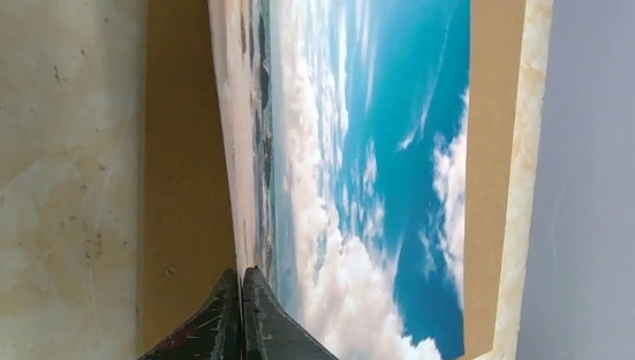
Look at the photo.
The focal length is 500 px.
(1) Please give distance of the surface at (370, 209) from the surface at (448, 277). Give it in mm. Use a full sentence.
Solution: A straight line from the surface at (370, 209) to the surface at (448, 277) would be 104 mm long.
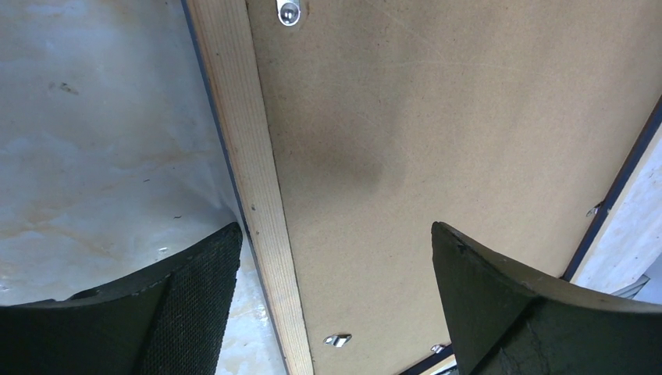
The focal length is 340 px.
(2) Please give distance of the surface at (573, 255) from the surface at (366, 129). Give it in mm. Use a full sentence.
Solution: A straight line from the surface at (573, 255) to the surface at (366, 129) would be 335 mm long.
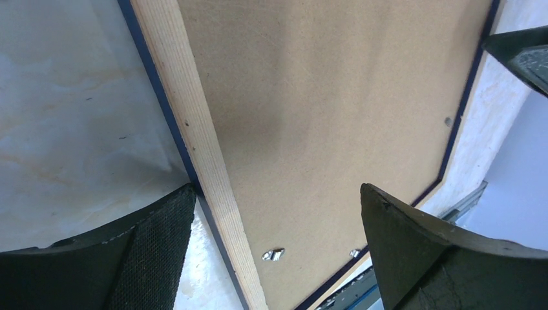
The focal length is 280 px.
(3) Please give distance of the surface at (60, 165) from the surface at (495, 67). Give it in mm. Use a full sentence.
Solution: A straight line from the surface at (60, 165) to the surface at (495, 67) would be 514 mm long.
